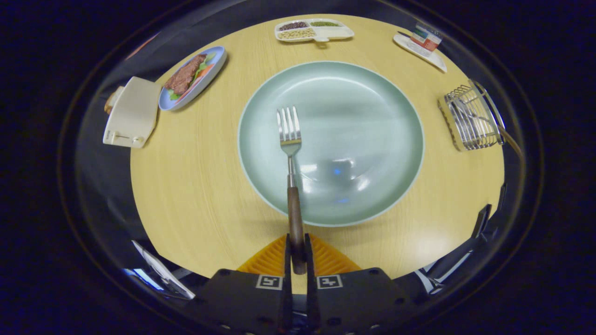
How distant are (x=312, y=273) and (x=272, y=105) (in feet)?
0.629

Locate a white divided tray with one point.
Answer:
[314, 30]

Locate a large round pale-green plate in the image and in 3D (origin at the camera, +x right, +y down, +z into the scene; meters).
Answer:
(372, 107), at (0.085, -0.086, 0.151)

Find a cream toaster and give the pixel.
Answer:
[132, 111]

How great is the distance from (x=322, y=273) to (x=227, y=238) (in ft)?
0.541

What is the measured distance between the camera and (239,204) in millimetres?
175

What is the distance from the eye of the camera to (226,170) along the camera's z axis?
18.0 cm

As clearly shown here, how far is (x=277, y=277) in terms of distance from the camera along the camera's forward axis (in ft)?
0.206

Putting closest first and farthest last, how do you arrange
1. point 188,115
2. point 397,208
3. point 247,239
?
point 397,208, point 247,239, point 188,115

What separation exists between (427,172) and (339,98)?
15.5cm

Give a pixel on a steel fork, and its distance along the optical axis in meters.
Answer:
(290, 153), 0.158 meters

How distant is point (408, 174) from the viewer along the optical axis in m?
0.132

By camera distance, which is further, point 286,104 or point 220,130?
point 220,130

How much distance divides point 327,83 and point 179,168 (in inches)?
10.91

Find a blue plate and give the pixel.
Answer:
[192,77]

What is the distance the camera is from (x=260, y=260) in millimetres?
87

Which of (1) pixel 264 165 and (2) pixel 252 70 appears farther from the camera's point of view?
(2) pixel 252 70

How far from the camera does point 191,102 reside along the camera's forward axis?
0.667 ft

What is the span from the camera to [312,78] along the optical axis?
15.6 cm

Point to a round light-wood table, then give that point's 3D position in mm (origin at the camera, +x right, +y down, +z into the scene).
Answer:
(195, 186), at (-165, 29, 188)

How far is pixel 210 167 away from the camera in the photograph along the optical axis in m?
0.184

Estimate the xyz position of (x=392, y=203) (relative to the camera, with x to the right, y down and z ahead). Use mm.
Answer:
(91, 39, 128)

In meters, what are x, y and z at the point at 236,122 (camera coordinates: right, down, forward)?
(-0.089, -0.075, 0.181)
